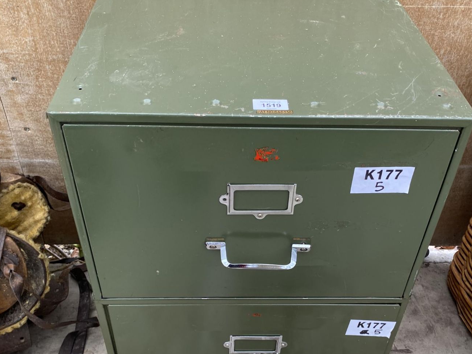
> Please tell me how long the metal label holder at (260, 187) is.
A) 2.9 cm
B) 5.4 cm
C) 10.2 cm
C
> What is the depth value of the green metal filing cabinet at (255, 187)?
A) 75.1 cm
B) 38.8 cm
A
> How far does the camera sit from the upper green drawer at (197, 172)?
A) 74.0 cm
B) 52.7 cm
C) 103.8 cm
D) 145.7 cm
A
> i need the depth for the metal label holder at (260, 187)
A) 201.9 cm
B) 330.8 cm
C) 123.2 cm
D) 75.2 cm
D
